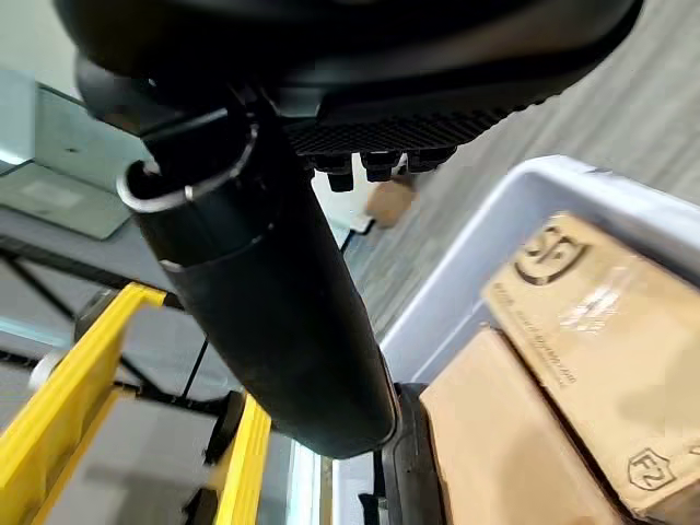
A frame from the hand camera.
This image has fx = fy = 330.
What's the distance to the surface at (576, 257) from the camera position in centimetres? Return JSON.
Answer: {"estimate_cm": 30.1}
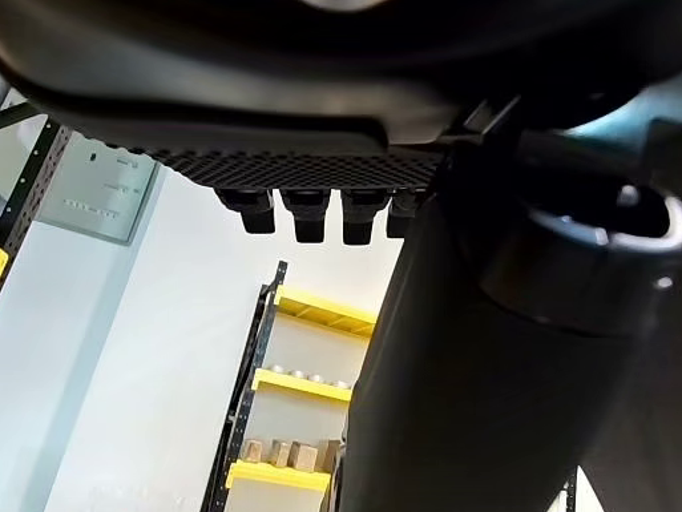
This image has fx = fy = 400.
What's the distance to the surface at (626, 177) from the camera position in centimetres? Return JSON.
Answer: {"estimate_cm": 6.2}
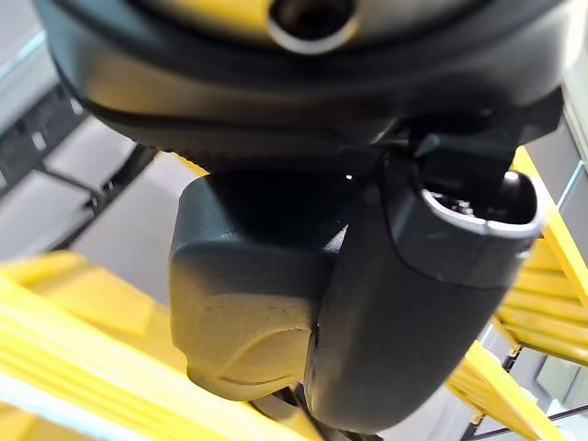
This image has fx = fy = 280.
What's the distance to the surface at (284, 131) from the camera position in centimetres? Return JSON.
Answer: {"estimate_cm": 5.7}
